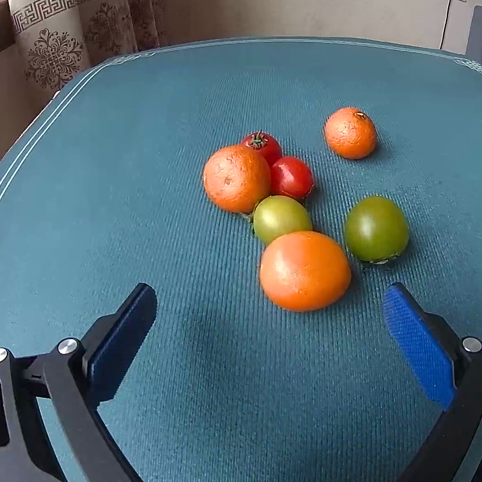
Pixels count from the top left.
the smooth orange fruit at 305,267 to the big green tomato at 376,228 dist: 4.4 centimeters
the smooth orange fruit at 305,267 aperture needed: 3.9 centimeters
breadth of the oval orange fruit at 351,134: 3.9 centimeters
